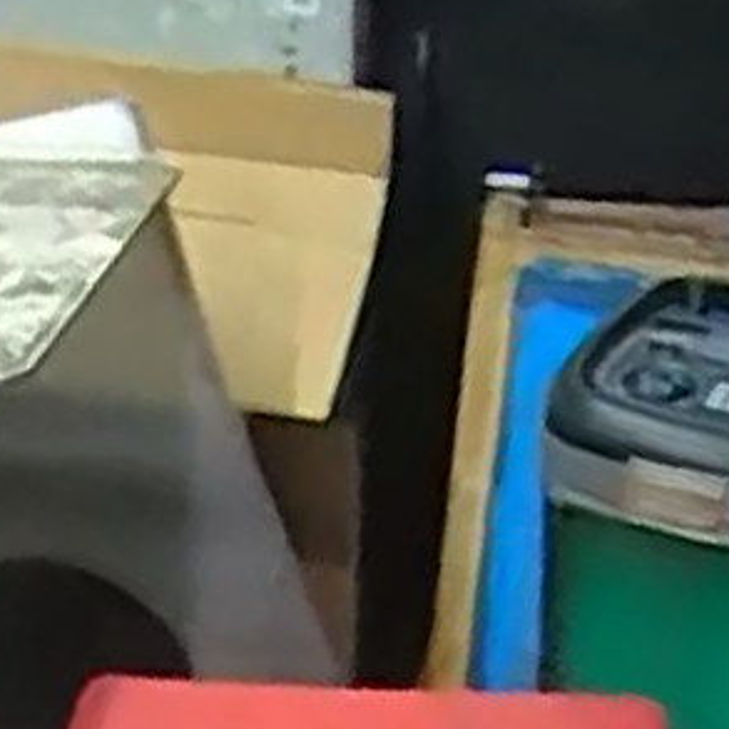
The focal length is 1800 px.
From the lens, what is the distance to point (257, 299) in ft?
5.686

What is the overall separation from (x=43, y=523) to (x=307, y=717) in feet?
2.177

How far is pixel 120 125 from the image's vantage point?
1588 millimetres

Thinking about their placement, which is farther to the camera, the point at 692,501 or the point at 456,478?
the point at 456,478

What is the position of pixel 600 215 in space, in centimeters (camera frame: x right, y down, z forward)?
(23.4, -14.9, 182.0)

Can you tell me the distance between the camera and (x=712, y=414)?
4.374 ft

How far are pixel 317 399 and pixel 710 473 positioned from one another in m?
0.521

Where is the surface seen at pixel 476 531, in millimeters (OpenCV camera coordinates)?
(122, 183, 1997)

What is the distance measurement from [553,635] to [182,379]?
42.3 centimetres

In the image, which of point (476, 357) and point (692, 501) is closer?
point (692, 501)

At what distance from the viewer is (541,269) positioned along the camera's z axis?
1.821 metres

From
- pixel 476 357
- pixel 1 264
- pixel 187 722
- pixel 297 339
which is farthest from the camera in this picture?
pixel 476 357

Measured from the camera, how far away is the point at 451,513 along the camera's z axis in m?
2.013

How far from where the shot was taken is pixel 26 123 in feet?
5.516

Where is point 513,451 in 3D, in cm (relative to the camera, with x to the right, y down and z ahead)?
(15.4, 9.0, 188.2)

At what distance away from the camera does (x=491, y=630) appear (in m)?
2.017

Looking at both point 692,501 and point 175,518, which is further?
point 175,518

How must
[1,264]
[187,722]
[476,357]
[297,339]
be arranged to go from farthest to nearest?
[476,357], [297,339], [1,264], [187,722]

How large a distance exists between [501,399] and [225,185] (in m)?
0.381

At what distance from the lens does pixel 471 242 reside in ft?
6.206

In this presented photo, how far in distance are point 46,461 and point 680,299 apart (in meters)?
0.692

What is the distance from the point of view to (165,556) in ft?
5.758

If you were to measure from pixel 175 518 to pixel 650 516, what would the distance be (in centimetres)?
56.1
